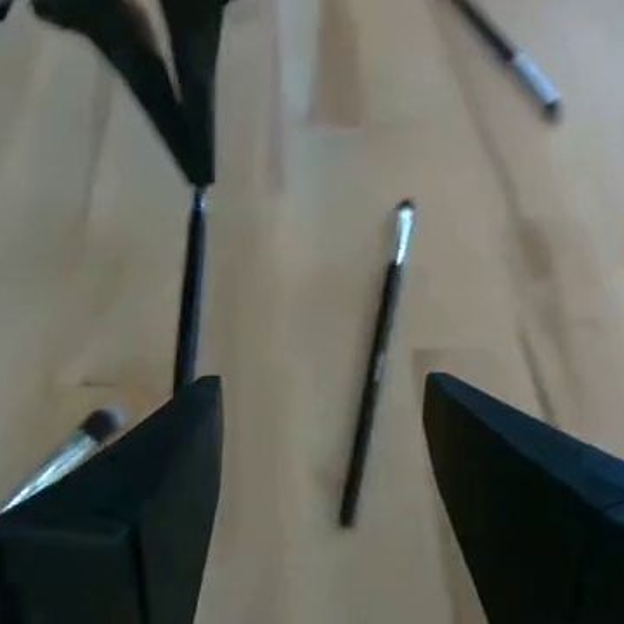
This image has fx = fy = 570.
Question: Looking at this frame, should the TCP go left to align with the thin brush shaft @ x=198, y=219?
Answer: yes

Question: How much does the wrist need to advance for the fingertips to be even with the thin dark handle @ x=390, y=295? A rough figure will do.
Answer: 11 cm

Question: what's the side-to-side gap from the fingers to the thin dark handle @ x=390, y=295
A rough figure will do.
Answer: 3 cm right

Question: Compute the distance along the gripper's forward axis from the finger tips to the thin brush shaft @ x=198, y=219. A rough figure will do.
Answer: 15 cm

